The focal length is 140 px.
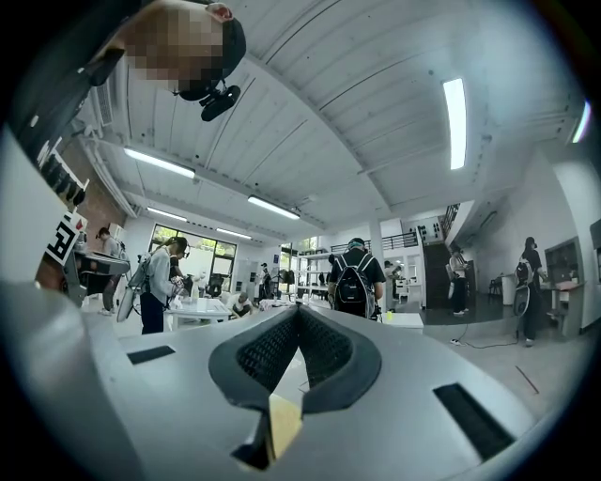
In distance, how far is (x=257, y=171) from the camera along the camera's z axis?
2.25 metres

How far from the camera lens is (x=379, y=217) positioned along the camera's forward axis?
307.9cm

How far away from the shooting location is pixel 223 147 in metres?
1.73

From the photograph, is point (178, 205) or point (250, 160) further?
point (178, 205)

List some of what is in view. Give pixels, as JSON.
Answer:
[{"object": "table", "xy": [284, 423]}]

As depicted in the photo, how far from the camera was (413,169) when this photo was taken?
5.990ft

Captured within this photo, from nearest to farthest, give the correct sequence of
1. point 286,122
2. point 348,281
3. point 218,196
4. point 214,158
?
point 348,281 → point 286,122 → point 214,158 → point 218,196

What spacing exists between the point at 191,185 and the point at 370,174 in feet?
11.67

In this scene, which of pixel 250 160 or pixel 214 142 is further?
pixel 250 160

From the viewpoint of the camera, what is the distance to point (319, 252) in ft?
12.44

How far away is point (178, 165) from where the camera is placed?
4.996 feet

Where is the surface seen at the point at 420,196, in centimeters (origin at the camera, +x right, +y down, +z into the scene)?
(256.8, -86.7, 244.1)

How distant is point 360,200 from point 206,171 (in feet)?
10.09

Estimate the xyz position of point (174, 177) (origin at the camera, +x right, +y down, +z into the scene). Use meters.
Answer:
(-2.605, -1.245, 2.220)

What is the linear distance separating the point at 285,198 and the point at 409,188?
2555 millimetres

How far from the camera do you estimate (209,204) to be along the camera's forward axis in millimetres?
3312

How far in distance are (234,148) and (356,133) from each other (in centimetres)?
169.1

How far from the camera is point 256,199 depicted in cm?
243.1
